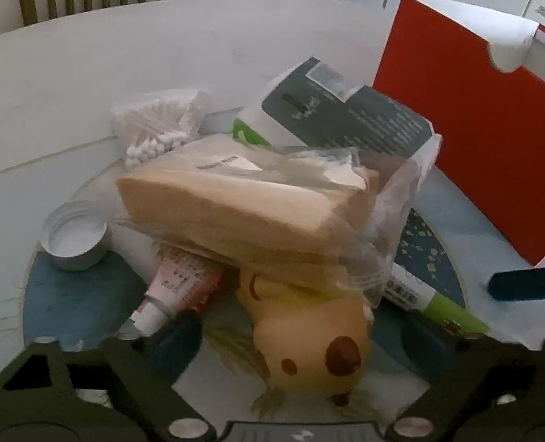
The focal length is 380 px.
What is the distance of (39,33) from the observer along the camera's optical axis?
1.186 feet

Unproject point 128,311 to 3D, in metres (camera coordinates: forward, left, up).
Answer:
(0.174, 0.070, -0.044)

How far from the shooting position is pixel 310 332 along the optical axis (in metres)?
0.125

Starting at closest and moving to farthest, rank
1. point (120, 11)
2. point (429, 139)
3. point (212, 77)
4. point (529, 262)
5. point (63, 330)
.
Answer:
point (63, 330), point (429, 139), point (529, 262), point (212, 77), point (120, 11)

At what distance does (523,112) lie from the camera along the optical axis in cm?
19.9

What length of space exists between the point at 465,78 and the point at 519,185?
0.084 m

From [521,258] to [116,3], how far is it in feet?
3.721

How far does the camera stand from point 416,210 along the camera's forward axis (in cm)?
24.5

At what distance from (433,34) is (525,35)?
9.71 inches

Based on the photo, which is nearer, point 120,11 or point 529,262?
point 529,262

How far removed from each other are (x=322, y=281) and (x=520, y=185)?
175 millimetres

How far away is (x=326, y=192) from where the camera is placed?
0.139 meters

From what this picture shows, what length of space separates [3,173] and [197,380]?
197 millimetres

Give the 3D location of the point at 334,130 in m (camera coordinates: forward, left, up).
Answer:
(0.214, -0.035, 0.052)

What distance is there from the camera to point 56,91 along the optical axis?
286 mm

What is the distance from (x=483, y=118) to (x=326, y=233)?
179 mm

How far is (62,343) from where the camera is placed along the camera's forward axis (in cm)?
15.7

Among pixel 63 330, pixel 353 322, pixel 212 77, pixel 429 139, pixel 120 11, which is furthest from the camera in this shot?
pixel 120 11

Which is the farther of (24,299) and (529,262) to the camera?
(529,262)

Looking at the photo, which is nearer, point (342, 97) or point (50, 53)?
point (342, 97)

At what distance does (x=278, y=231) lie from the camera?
0.131m

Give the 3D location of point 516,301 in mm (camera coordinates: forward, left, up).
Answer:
(187, -142, -47)

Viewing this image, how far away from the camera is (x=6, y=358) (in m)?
0.144
